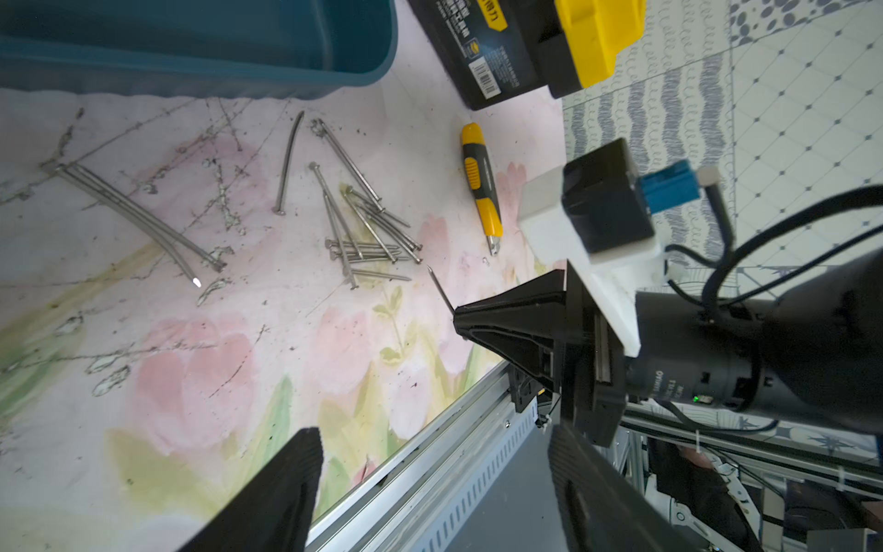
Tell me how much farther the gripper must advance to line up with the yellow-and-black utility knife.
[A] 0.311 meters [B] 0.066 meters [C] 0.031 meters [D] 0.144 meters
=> [A] 0.311 meters
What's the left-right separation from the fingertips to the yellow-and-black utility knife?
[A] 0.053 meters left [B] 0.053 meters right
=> [B] 0.053 meters right
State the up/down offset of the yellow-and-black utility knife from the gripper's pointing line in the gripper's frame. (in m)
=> 0.015 meters up
